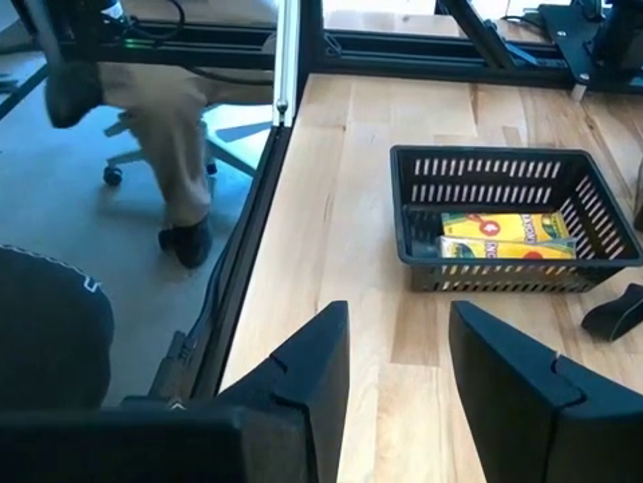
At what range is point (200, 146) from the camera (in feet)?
3.701

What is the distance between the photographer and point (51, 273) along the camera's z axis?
64.2 cm

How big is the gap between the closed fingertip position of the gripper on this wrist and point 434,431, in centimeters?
16.8

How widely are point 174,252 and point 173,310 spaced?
0.216 m

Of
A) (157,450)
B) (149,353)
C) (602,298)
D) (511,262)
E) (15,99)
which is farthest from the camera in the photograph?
(15,99)

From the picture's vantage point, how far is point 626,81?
444 millimetres

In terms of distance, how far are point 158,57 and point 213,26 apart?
0.245 feet

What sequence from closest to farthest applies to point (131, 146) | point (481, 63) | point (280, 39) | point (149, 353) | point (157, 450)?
1. point (157, 450)
2. point (280, 39)
3. point (481, 63)
4. point (149, 353)
5. point (131, 146)

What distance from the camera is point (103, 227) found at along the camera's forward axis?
1.519 m

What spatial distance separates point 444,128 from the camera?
1.413 ft

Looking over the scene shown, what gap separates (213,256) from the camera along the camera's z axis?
1405 mm

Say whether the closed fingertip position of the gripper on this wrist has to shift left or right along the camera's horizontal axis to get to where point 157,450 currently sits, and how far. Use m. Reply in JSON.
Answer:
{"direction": "left", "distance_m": 0.035}

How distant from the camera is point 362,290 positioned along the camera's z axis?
1.010ft

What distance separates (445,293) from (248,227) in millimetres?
163

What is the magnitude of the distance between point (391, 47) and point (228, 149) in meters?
1.107

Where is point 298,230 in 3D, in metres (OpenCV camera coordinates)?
(-0.017, -0.009, 0.348)

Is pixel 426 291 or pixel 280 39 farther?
pixel 280 39

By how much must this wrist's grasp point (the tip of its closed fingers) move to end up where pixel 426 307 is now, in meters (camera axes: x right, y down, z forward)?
(0.051, 0.028, 0.188)

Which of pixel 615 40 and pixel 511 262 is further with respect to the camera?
pixel 615 40

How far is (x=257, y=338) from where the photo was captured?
288 mm

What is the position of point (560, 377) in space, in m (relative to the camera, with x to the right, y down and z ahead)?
(0.036, 0.021, 0.062)

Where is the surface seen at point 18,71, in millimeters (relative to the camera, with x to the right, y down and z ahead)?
(-1463, -823, 2253)

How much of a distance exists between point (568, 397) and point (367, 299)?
24.6 cm

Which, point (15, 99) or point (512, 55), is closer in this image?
point (512, 55)

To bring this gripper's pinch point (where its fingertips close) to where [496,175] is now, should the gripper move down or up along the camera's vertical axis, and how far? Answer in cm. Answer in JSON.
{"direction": "up", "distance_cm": 7.1}

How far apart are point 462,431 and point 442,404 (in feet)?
0.060

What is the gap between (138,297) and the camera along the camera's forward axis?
133.0cm
